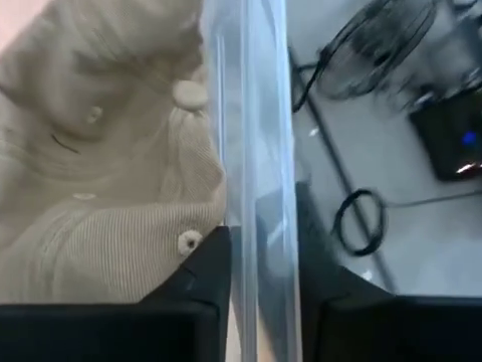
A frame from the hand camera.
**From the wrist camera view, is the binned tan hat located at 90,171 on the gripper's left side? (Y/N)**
Y

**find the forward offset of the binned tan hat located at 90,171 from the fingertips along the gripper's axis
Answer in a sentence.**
To be level with the binned tan hat located at 90,171, the gripper must still advance 0.074 metres.

